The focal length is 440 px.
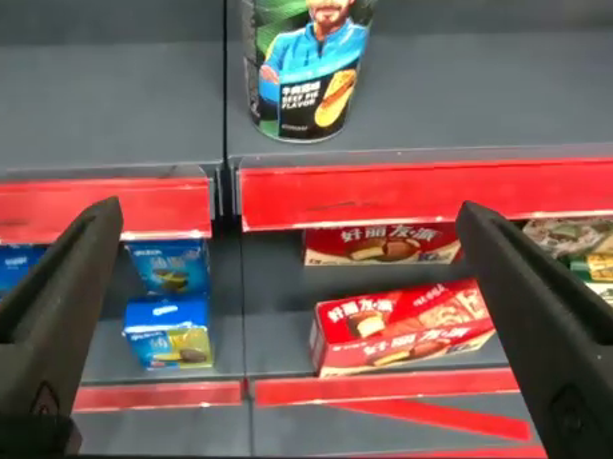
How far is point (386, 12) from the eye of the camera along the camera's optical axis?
1.314 feet

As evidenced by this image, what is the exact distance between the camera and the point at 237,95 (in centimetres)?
31.1

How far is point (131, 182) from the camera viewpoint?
264 millimetres

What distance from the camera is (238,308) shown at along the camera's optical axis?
0.663 meters

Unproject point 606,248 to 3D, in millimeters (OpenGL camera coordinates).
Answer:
(453, -29, -710)

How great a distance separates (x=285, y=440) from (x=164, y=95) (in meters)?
0.808

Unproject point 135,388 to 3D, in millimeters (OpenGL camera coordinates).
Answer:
(-235, -219, -580)

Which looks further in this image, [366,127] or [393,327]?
[393,327]

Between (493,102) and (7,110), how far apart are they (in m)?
0.345

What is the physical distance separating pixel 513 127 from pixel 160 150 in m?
0.237

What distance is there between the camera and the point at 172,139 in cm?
28.0

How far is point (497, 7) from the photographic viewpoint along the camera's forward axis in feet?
1.343

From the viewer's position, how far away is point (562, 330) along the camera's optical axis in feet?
0.282

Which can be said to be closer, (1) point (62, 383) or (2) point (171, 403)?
(1) point (62, 383)

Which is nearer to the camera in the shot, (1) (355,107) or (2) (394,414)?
(1) (355,107)

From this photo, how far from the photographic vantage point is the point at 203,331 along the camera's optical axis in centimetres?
51.9

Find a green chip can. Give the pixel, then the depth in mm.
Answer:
(303,54), 250 mm

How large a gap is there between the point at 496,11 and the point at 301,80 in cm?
25.1
